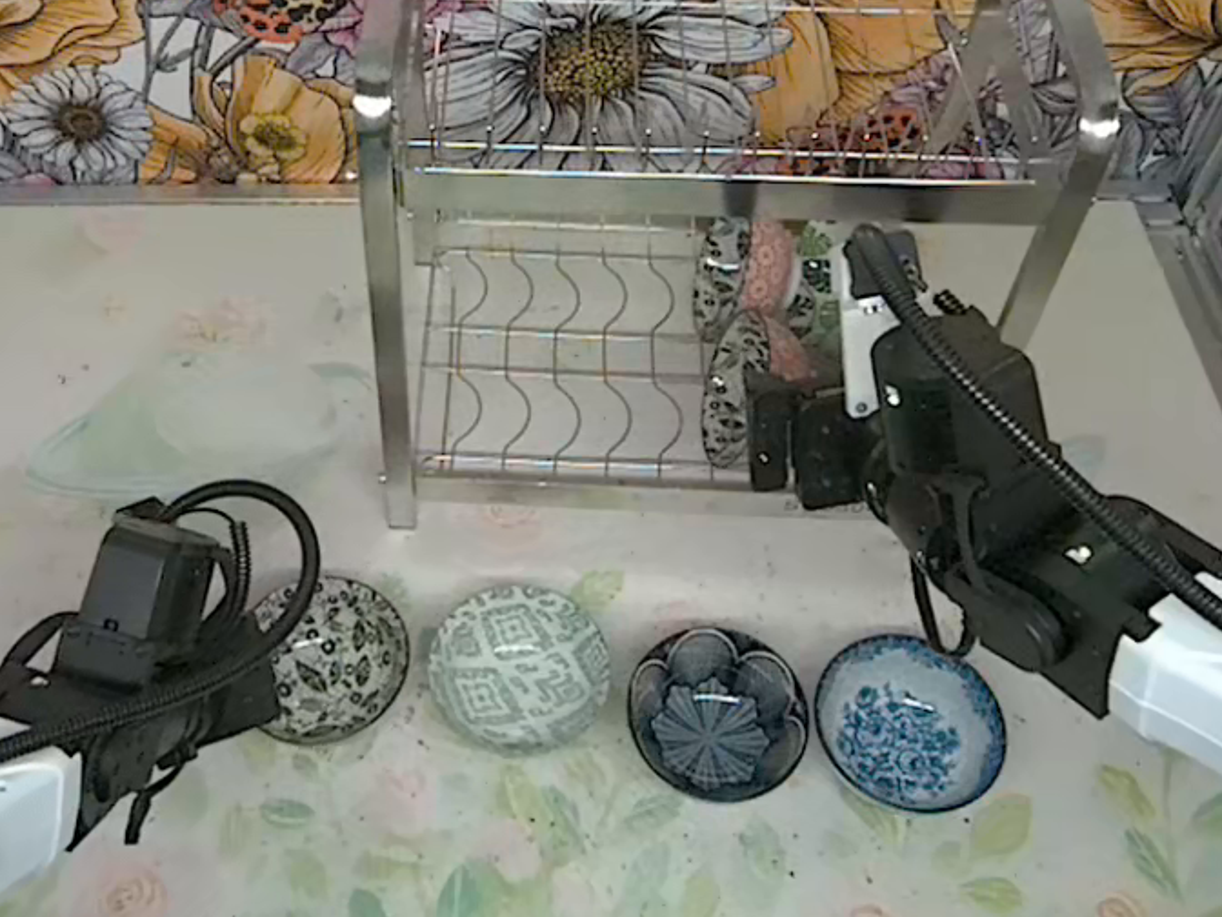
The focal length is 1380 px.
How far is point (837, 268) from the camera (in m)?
0.71
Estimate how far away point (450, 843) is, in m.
0.87
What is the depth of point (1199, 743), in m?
0.54
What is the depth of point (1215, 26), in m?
1.15
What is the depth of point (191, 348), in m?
1.12
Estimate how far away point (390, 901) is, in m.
0.85
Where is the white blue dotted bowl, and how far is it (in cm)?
(908, 726), 91.0 cm
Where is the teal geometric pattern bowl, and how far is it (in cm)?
(517, 668), 93.2 cm
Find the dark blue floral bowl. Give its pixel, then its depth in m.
(713, 714), 0.911 m
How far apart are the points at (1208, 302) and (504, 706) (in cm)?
72.2
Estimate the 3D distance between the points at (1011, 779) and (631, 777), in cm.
23.5
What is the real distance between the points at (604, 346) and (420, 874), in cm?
41.4
